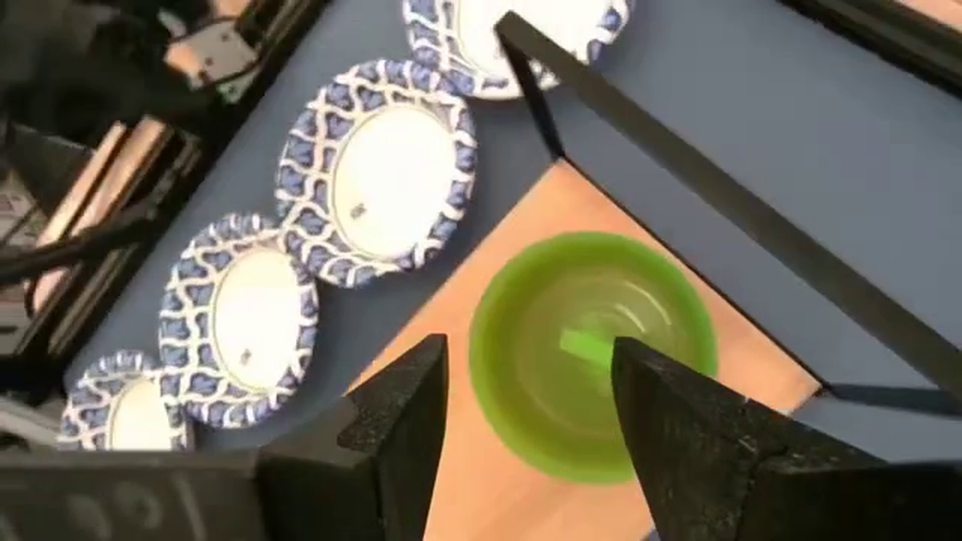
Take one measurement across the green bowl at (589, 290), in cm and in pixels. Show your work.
Real size ≈ 11.5 cm
Opposite edges: (507, 444), (660, 257)
Size in pixels = √((660 − 507)² + (444 − 257)²) = 242 px
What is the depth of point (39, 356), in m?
0.539
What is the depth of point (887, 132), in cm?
28.5
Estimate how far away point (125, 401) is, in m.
0.488
